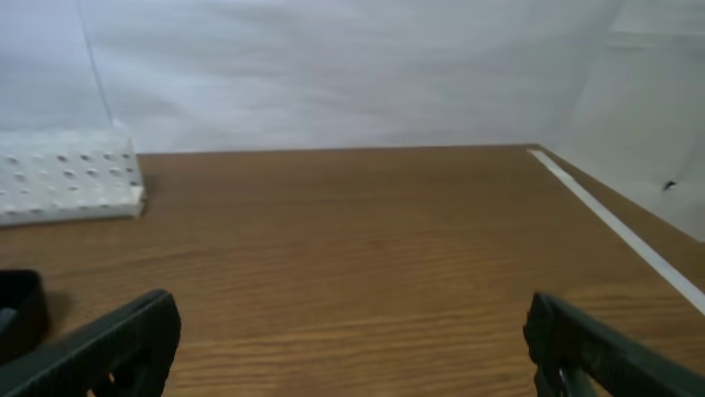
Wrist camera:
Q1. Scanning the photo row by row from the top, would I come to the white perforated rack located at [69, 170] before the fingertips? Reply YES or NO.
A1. YES

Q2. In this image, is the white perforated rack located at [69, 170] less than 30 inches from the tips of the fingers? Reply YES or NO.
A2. YES

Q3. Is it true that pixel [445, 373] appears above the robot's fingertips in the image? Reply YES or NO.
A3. NO

